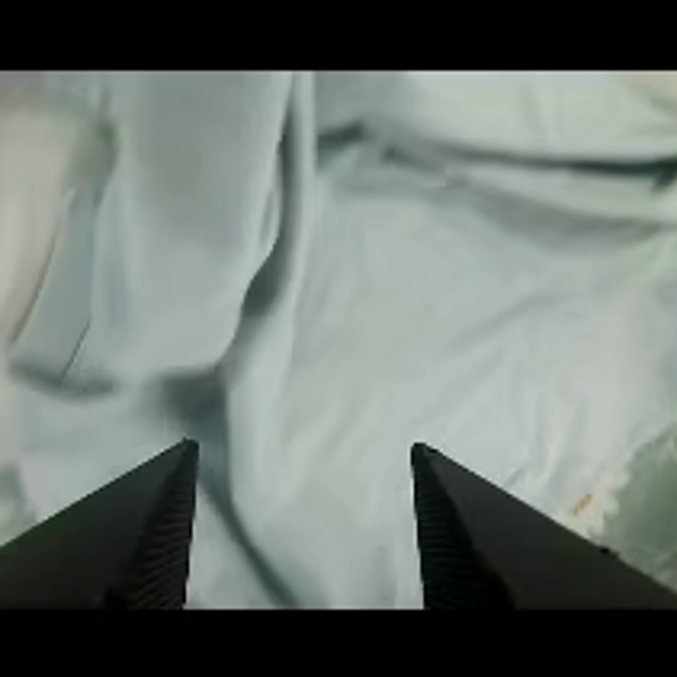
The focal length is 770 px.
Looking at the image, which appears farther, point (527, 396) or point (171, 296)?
point (527, 396)

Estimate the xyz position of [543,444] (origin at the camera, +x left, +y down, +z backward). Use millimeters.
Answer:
(-125, 64, -471)

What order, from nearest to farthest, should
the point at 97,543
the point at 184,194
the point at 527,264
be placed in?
the point at 97,543, the point at 184,194, the point at 527,264

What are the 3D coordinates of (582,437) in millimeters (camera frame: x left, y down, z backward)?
(-155, 63, -493)

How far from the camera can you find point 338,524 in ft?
1.26

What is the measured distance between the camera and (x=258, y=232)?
1.009 ft

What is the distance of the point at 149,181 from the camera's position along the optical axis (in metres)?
0.28

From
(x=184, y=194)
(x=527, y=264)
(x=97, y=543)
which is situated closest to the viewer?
(x=97, y=543)

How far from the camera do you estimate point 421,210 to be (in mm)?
356

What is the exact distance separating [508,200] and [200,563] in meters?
0.23

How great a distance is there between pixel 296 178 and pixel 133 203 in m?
0.07

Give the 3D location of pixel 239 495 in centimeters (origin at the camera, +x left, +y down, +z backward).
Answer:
(4.4, 7.0, -34.2)

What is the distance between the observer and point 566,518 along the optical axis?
51.2 centimetres

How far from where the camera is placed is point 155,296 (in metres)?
0.29

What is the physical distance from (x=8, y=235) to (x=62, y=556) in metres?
0.20

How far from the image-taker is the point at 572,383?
46.9 cm

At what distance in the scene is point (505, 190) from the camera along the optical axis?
0.39 meters

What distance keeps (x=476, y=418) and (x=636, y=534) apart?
0.775 ft

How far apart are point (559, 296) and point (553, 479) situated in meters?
0.12

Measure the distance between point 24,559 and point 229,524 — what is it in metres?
0.28

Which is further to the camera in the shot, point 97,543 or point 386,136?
point 386,136

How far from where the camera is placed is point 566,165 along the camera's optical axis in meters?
0.41

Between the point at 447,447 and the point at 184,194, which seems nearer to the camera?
the point at 184,194
